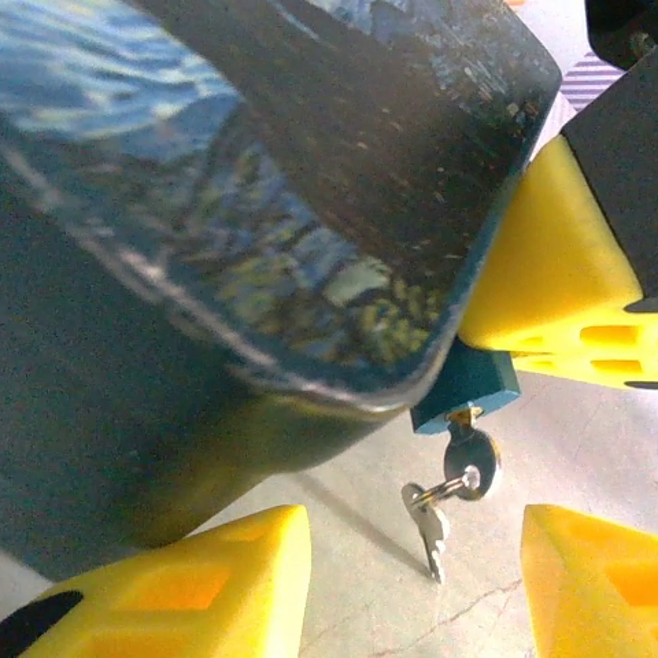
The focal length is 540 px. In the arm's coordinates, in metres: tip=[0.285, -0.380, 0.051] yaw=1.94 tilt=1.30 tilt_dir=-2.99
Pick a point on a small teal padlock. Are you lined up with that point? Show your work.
Small teal padlock: pixel (470, 390)
Where the gripper would land if it went straight down: (321, 585)
Offset right in the image ≈ 0.001 m
Offset up in the image ≈ 0.021 m
Image right, in the arm's axes = (cos(yaw), sin(yaw)) = (cos(1.94), sin(1.94)) = (-0.361, 0.933)
Image up, in the arm's axes = (-sin(yaw), cos(yaw)) = (-0.933, -0.361)
Move = offset right × image right + offset up × image up = 0.001 × (-0.361, 0.933) + 0.021 × (-0.933, -0.361) = (-0.020, -0.007) m
Goal = tip + move = (0.285, -0.380) + (-0.020, -0.007) = (0.265, -0.387) m
Distance to move = √((-0.020)² + (-0.007)²) = 0.021 m
Lined up (within 0.02 m)? 0.021 ≥ 0.02, so no
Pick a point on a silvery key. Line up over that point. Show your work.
Silvery key: pixel (470, 465)
Where the gripper would land if it went straight down: (321, 585)
Offset right in the image ≈ 0.008 m
Offset up in the image ≈ 0.013 m
Image right, in the arm's axes = (cos(yaw), sin(yaw)) = (cos(1.94), sin(1.94)) = (-0.361, 0.933)
Image up, in the arm's axes = (-sin(yaw), cos(yaw)) = (-0.933, -0.361)
Move = offset right × image right + offset up × image up = 0.008 × (-0.361, 0.933) + 0.013 × (-0.933, -0.361) = (-0.015, 0.003) m
Goal = tip + move = (0.285, -0.380) + (-0.015, 0.003) = (0.270, -0.377) m
Distance to move = √((-0.015)² + 0.003²) = 0.015 m
Lined up to begin with (within 0.02 m)? 0.015 < 0.02, so yes
